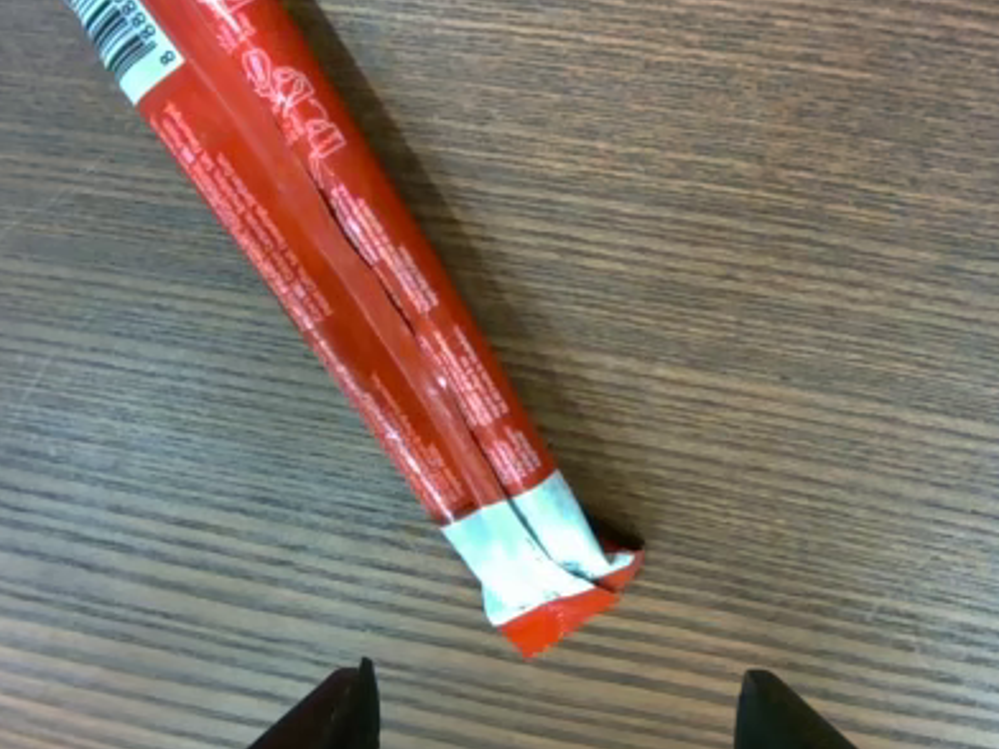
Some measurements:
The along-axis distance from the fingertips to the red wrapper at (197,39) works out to 5.8 centimetres.
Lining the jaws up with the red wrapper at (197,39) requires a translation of 5.2 centimetres to the left and 7.0 centimetres up.
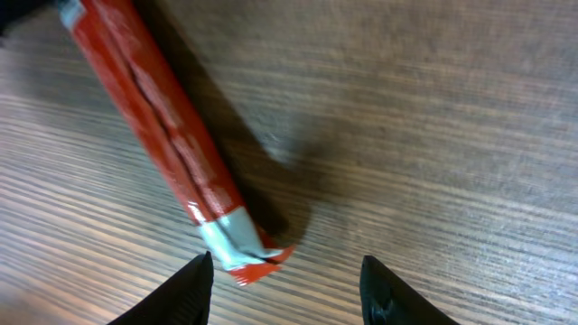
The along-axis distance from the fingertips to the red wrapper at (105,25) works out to 2.7 centimetres.
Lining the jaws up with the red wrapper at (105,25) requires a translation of 5.6 centimetres to the left and 7.2 centimetres up.
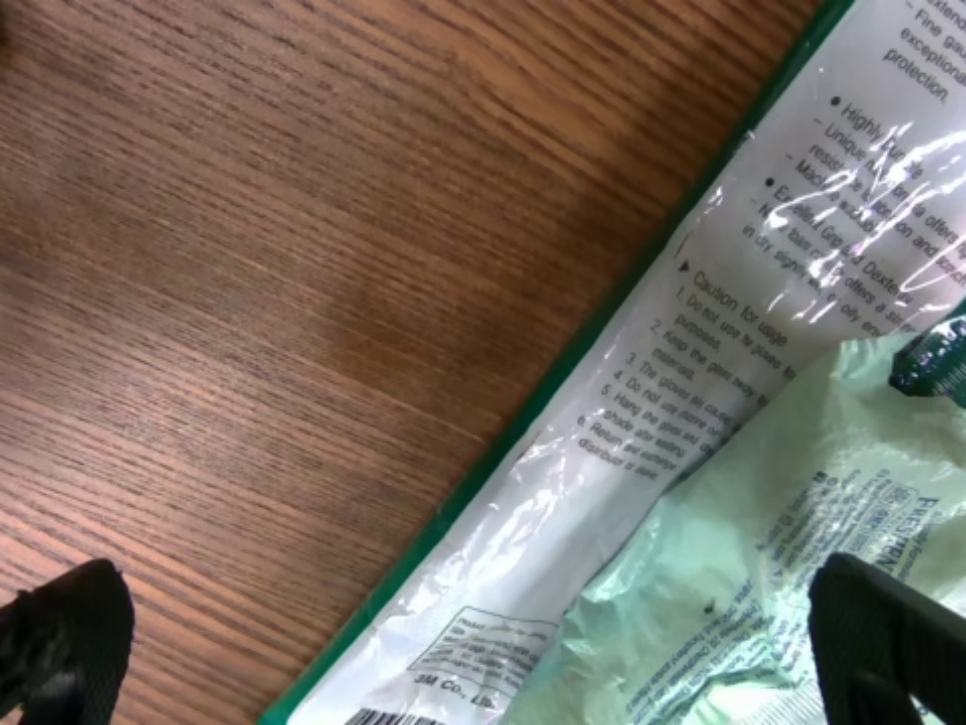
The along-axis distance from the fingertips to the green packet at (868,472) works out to 0.8 centimetres.
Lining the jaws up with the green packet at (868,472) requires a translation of 5.9 centimetres to the right and 1.6 centimetres up.
